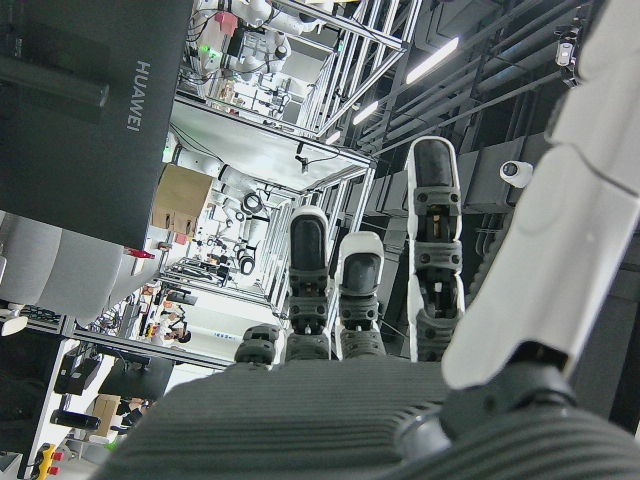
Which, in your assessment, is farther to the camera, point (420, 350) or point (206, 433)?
point (420, 350)

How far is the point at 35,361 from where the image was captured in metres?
2.03

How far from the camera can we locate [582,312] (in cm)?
8.7

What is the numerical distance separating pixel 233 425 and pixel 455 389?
4.6 centimetres

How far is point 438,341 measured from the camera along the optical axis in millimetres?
175

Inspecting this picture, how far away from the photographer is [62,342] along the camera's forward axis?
6.624 feet

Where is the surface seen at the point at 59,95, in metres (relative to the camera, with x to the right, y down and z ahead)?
(-0.411, -0.232, 0.725)

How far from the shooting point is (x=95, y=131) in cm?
74.5

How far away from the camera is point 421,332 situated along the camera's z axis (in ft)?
0.58

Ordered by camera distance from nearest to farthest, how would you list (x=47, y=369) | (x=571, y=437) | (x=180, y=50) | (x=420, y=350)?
1. (x=571, y=437)
2. (x=420, y=350)
3. (x=180, y=50)
4. (x=47, y=369)

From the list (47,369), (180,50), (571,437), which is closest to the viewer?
(571,437)

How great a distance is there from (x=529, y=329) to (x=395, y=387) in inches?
1.28

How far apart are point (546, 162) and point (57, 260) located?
2164 millimetres

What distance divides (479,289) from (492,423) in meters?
0.03

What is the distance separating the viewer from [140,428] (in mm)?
96

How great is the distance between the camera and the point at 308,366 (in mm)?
114

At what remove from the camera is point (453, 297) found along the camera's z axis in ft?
0.59

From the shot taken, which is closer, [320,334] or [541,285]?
[541,285]

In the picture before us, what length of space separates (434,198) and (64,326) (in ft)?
7.18

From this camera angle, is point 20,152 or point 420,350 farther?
point 20,152

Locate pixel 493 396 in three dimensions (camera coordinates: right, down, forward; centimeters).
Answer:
(3.1, 2.8, 8.5)

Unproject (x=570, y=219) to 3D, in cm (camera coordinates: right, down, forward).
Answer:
(4.7, -0.5, 8.8)

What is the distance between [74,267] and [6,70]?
1492mm
